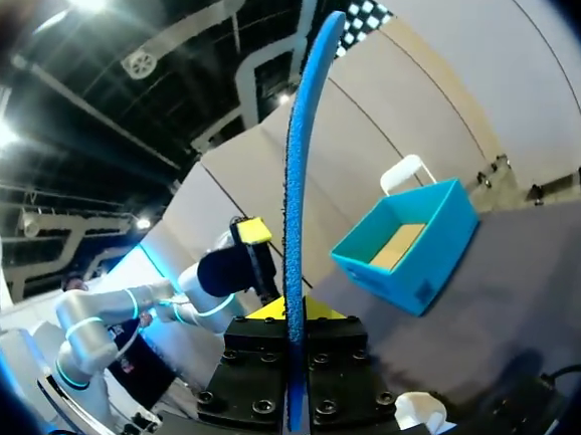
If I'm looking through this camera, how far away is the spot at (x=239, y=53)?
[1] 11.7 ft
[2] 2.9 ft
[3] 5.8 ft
[1] 11.7 ft
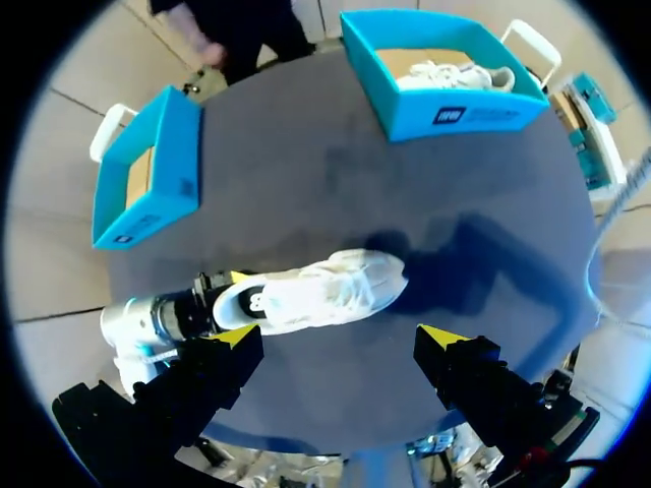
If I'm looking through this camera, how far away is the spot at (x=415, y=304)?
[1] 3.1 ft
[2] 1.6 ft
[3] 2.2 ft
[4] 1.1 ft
[4] 1.1 ft
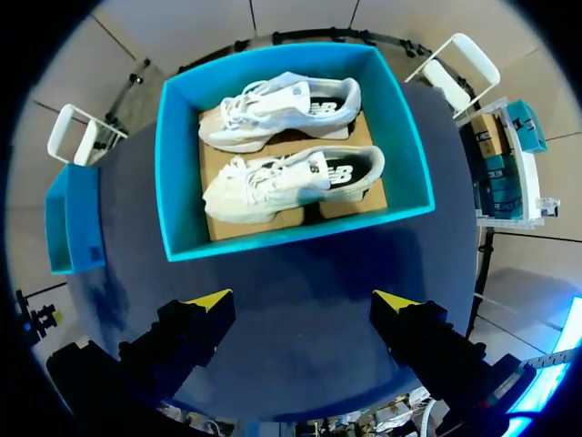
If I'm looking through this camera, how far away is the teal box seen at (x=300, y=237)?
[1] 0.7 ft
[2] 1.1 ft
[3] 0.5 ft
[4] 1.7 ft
[1] 0.7 ft
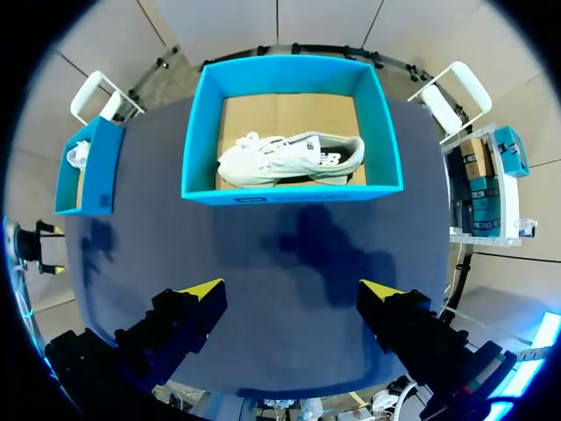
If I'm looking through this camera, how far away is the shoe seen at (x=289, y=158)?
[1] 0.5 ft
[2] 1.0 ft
[2] 1.0 ft
